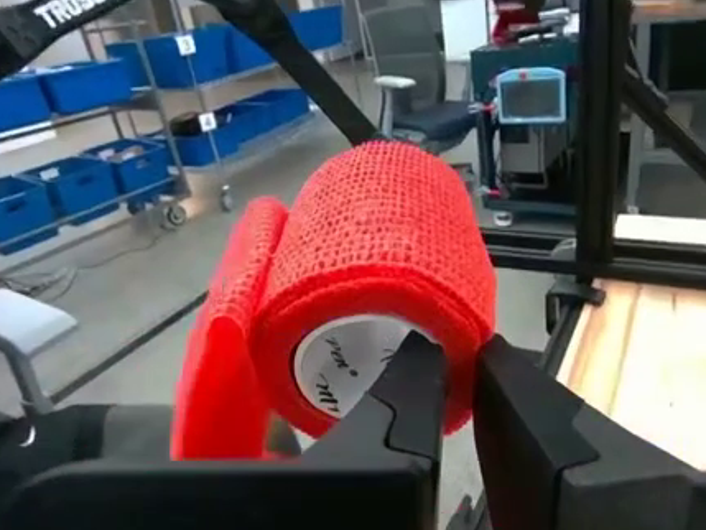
I want to know how far the white core at (349, 356) is from the camera. Use feet. Return JSON.
Answer: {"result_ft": 0.3}
Verify: the surface at (534, 101) has smaller depth from the camera than the red bandage at (376, 274). Return JSON.
Answer: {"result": false}
Please tell me the depth of the surface at (644, 390) as seen from the camera. Use feet. Return JSON.
Answer: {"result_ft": 1.4}
What is the distance between the camera and the surface at (107, 28), in feet? Return JSON.
Answer: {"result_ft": 10.5}
Does the camera see the surface at (257, 99) at a greater distance than the surface at (400, 130)? Return JSON.
Answer: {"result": true}
